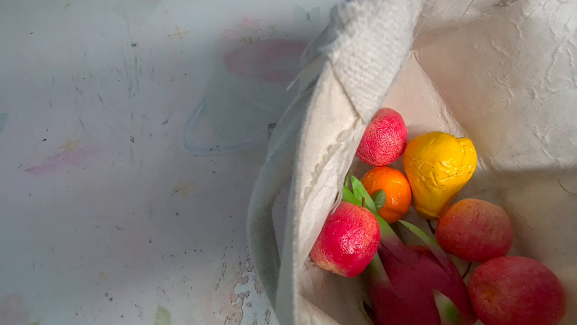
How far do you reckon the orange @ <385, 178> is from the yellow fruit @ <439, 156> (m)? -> ~0.049 m
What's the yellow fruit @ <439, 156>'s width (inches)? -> ~2.4 in
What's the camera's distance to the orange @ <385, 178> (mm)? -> ~259 mm
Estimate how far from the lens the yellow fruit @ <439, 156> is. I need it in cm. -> ~23.7 cm
